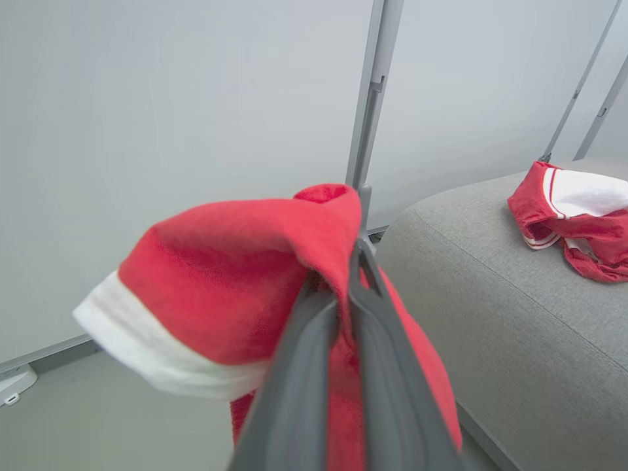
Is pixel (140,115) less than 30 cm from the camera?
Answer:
Nope
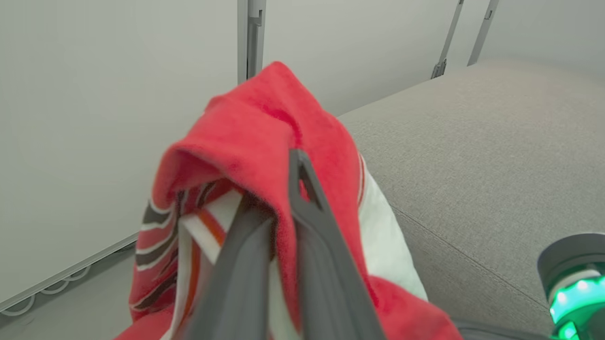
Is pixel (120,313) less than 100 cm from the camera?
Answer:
Yep
